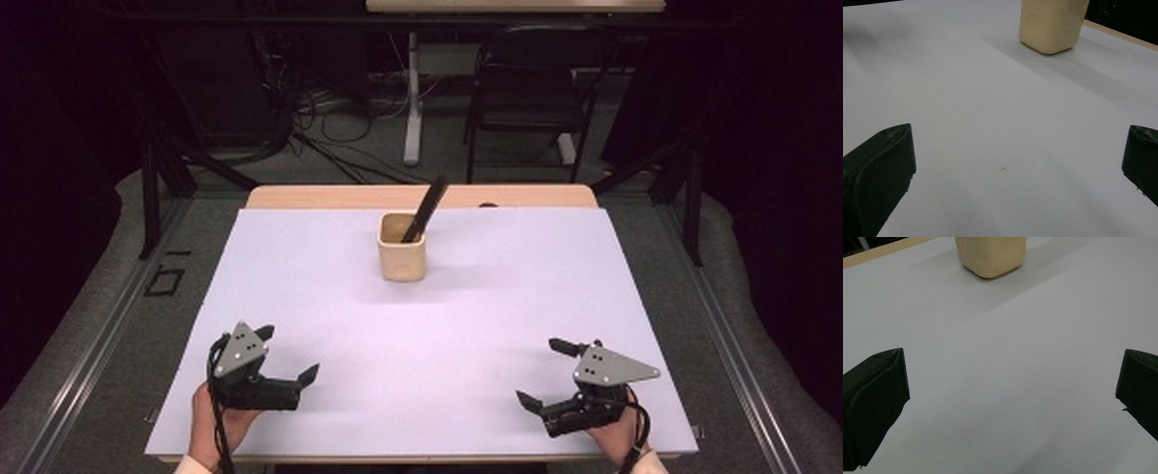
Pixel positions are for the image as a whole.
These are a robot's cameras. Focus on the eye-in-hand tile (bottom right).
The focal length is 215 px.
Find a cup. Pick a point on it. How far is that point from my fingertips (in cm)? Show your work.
Where the fingertips would meet: at (1016, 359), depth ≈ 11.2 cm
Cup: at (992, 255), depth ≈ 27.4 cm
Forward = object depth − fingertip depth = 27.4 − 11.2 = 16.2 cm
Right of the fingertips ≈ -1.7 cm
Down from the fingertips ≈ -13.1 cm
Total distance = √(forward² + right² + down²) = √(16.2² + (-1.7)² + (-13.1)²) = 20.9 cm
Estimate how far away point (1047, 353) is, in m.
0.22
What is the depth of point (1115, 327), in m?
0.24
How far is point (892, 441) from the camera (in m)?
0.17
